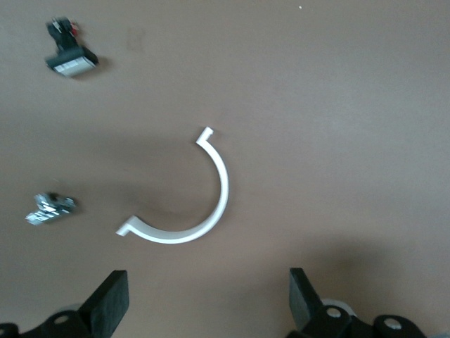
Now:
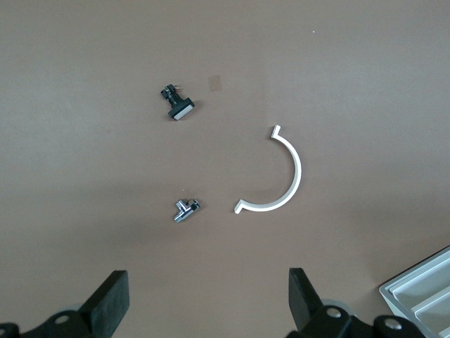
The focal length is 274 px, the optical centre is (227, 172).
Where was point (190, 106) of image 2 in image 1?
[86, 61]
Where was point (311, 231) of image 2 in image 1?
[221, 284]
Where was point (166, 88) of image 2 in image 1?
[56, 22]
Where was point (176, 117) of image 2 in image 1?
[61, 72]
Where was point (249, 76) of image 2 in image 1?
[189, 43]
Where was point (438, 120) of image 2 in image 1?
[430, 186]
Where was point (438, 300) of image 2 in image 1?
out of view
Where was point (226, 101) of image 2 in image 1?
[147, 71]
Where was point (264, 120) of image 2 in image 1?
[194, 114]
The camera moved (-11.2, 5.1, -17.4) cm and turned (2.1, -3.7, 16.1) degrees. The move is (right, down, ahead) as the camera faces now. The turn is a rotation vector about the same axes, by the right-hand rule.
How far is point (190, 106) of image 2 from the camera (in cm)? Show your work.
Same point in image 1: (86, 61)
Lens distortion: small
Without the rotation = (86, 61) rotated by (-2.1, 3.7, -16.1) degrees = (86, 115)
Disparity in x = 86 - 190 = -104 px
Pixels from centre = 86 - 227 = -141 px
Depth = (focal length * move right - pixels from centre * move ahead) / disparity = (274 * (-11.2) - (-141) * (-17.4)) / (-104) = (-3068.8 - 2453.4) / (-104) = -5522.2 / (-104) = 53.1 cm
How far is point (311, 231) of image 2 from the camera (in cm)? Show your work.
Same point in image 1: (221, 284)
Lens distortion: small
Without the rotation = (221, 284) rotated by (-2.1, 3.7, -16.1) degrees = (272, 291)
Disparity in y = 291 - 231 = 60 px
Pixels from centre = 291 - 172 = 119 px
Depth = (focal length * move down - pixels from centre * move ahead) / disparity = (274 * 5.1 - 119 * (-17.4)) / 60 = (1397.4 - (-2070.6)) / 60 = 3468 / 60 = 57.8 cm
